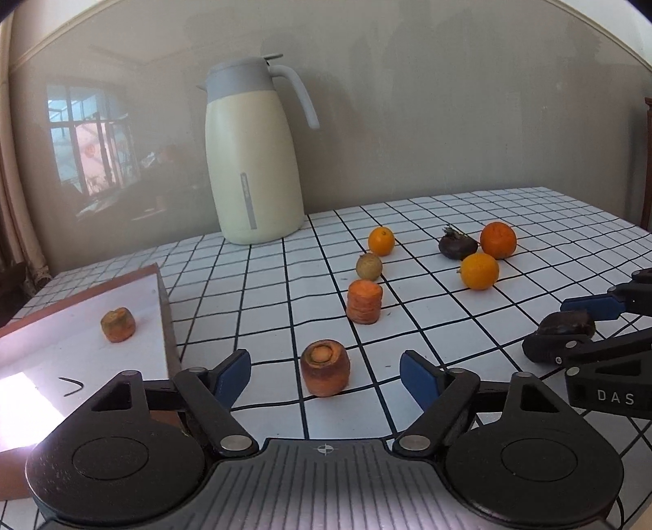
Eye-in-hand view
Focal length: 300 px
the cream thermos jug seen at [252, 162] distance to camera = 377 mm
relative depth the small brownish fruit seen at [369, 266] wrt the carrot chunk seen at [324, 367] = 121 mm
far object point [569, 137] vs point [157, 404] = point [569, 137]
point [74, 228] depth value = 487 mm
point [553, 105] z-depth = 507 mm
